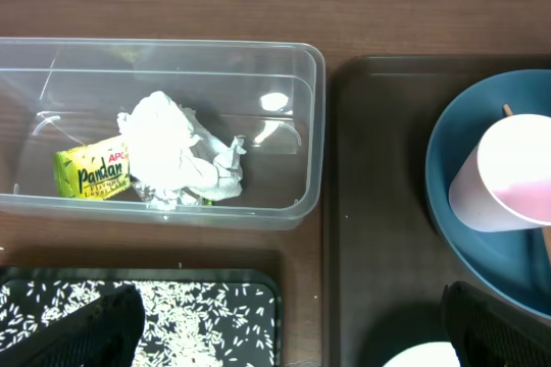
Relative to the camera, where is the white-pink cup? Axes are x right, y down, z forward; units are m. (0.181, 0.001, 0.251)
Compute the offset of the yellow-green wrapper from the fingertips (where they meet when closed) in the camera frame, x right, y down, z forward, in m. (-0.186, -0.050, 0.214)
